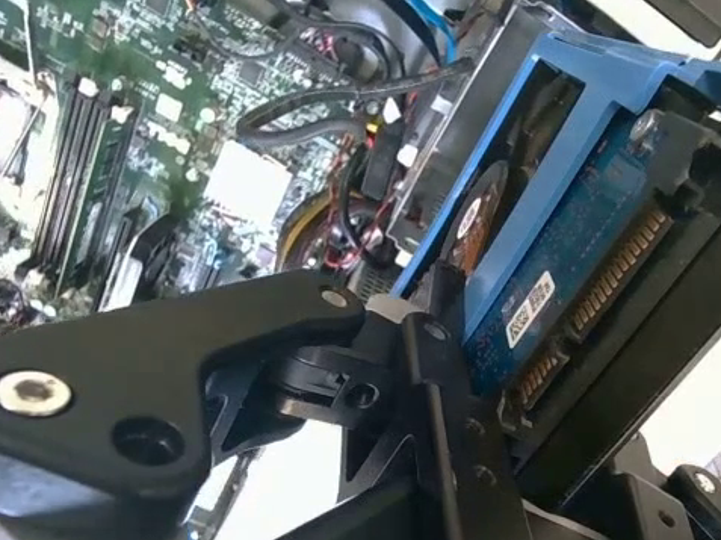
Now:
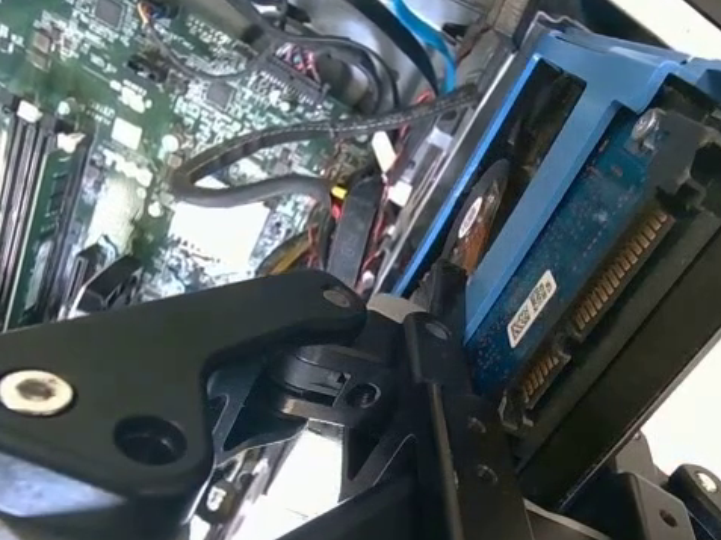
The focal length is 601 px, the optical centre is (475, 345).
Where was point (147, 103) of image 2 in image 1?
[187, 81]
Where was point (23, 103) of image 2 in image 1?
[84, 80]
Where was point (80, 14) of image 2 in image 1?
[133, 3]
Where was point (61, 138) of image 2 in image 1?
[114, 110]
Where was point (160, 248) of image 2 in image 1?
[195, 210]
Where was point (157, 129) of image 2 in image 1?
[196, 103]
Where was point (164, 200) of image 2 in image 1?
[199, 167]
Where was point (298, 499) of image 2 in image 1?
hidden
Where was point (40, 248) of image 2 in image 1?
[92, 209]
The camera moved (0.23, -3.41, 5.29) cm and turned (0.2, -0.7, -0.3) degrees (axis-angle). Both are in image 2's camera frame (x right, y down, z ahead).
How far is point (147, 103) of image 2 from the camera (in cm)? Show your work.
Same point in image 1: (187, 81)
Lens distortion: small
With the camera's turn undone = (187, 81) rotated by (-0.2, 0.7, 0.3) degrees = (198, 84)
Disparity in x = 198 - 147 = 51 px
Pixels from centre = 198 - 475 = -277 px
Depth = (focal length × move right - pixels from centre × move ahead) / disparity = (601 × 0.23 - (-277) × 5.29) / 51 = (138.23 - (-1465.33)) / 51 = 1603.56 / 51 = 31.4 cm
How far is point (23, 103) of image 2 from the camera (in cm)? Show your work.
Same point in image 1: (84, 80)
Lens distortion: too large to triangulate
Depth by eye ≈ 29.8 cm
